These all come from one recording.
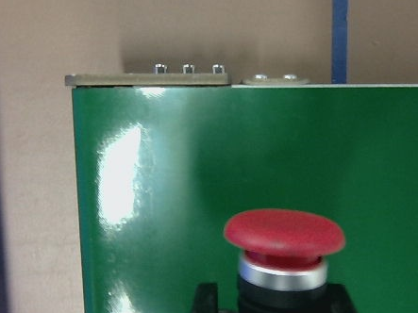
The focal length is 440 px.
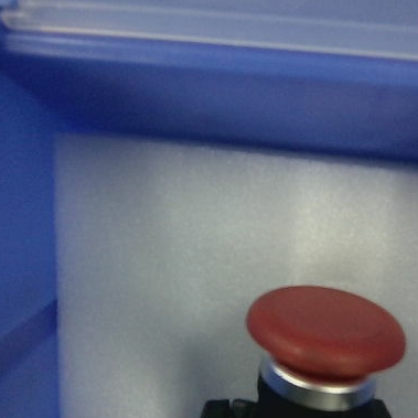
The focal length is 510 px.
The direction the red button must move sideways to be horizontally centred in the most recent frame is left.
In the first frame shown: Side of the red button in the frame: right.
